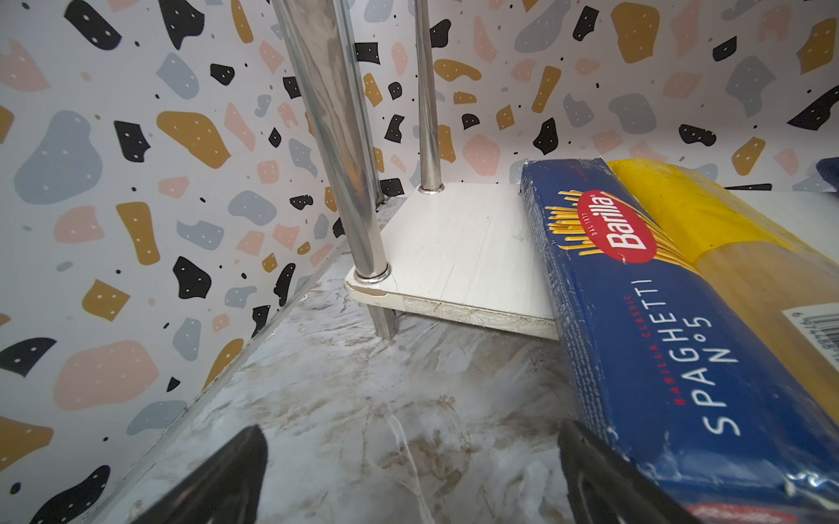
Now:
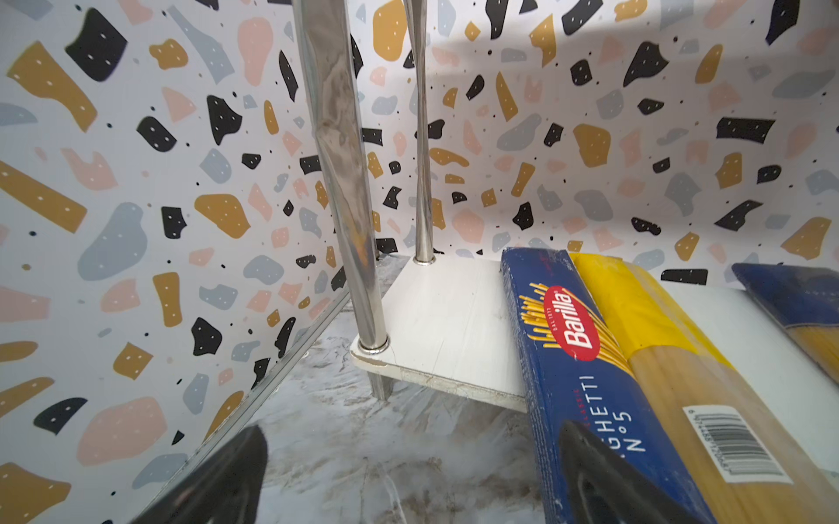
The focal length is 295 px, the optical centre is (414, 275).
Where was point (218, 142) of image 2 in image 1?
[177, 45]
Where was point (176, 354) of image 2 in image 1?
[158, 296]
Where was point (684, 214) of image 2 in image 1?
[749, 113]
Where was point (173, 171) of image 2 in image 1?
[122, 76]
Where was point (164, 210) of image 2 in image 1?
[118, 125]
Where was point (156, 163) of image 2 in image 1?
[98, 63]
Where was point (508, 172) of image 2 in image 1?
[529, 81]
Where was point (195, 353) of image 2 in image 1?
[182, 295]
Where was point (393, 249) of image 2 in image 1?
[399, 191]
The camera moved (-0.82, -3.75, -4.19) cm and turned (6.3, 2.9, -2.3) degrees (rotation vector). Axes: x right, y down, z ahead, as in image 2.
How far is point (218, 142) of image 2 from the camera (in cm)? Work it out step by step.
Same point in image 1: (177, 45)
Lens distortion: small, but non-square pixels can throw off triangulation
Depth ≈ 31.0 cm
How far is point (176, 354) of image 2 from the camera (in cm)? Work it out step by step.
Same point in image 1: (158, 296)
Lens distortion: small
With the camera's turn undone = (158, 296) rotated by (-6.3, -2.9, 2.3) degrees = (126, 319)
Disparity in x = 126 - 176 = -50 px
Pixels from centre = 126 - 414 = -288 px
Depth = (focal length · move right - pixels from centre · move ahead) / disparity = (295 · (-0.82) - (-288) · (-4.19)) / (-50) = (-241.9 - 1206.72) / (-50) = -1448.62 / (-50) = 29.0 cm
